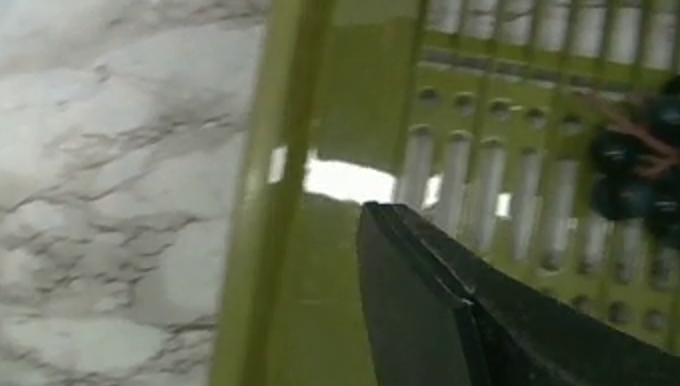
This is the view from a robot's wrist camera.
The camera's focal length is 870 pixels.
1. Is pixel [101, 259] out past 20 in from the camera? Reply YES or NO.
NO
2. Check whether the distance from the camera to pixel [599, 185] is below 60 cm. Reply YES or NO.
YES
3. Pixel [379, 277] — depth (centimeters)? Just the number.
13.8
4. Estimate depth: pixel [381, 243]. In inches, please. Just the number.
5.4
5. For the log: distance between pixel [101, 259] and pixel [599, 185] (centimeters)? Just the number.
22.1
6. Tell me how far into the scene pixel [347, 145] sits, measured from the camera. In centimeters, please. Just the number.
39.2
